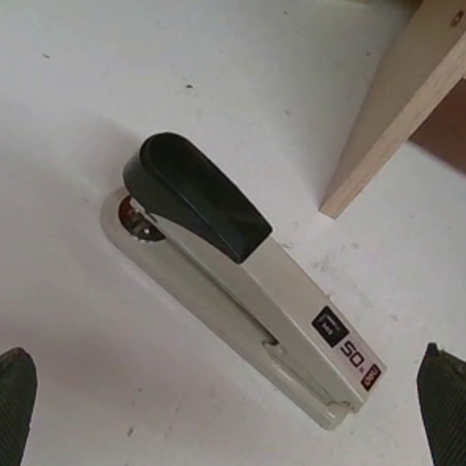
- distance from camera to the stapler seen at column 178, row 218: 25.6 centimetres
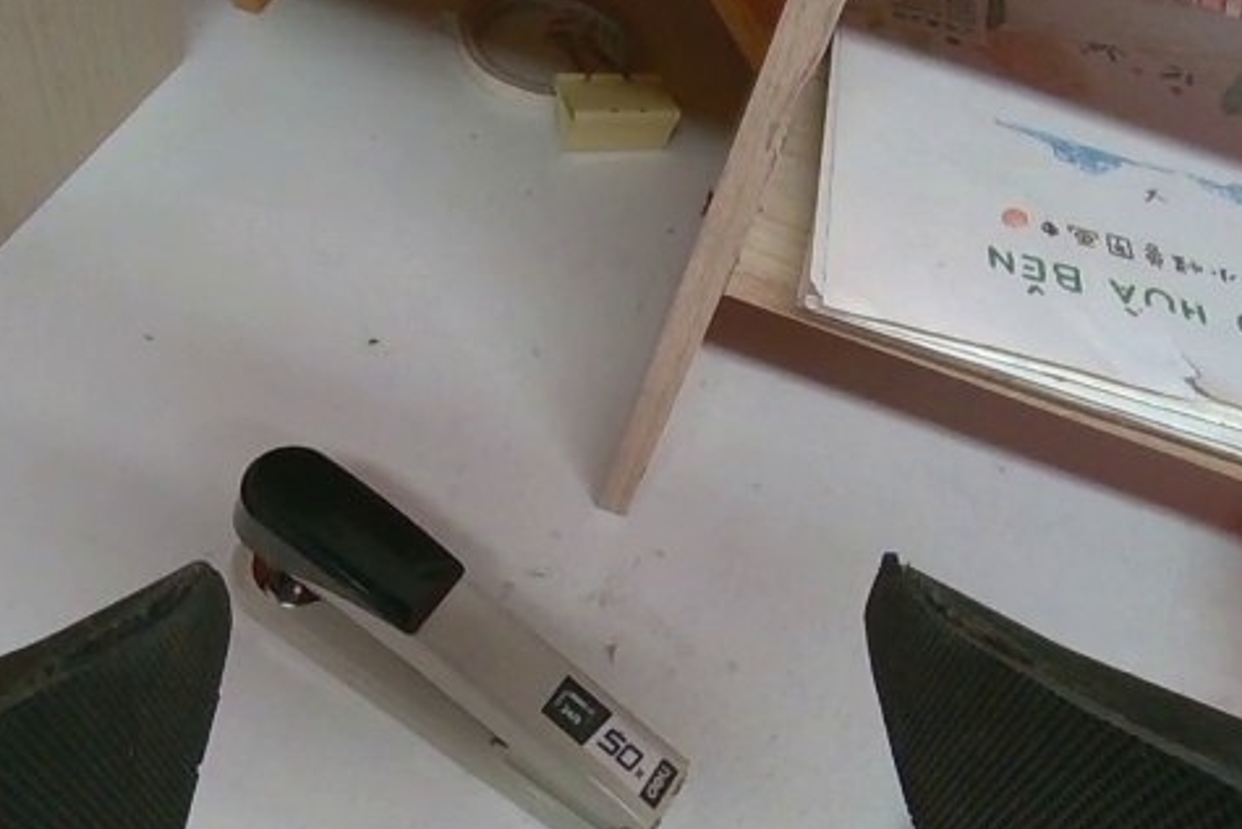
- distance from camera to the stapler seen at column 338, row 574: 27.1 centimetres
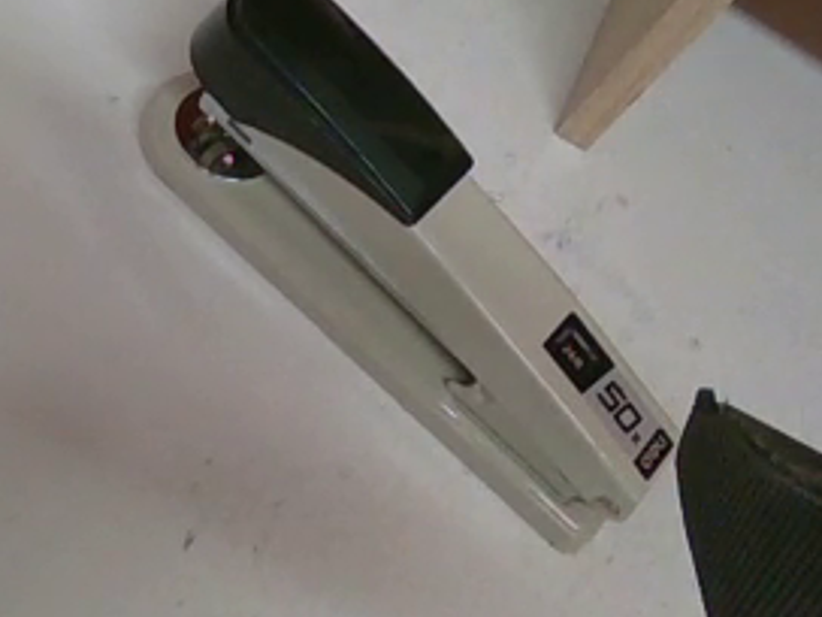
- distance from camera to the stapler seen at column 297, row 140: 25.9 centimetres
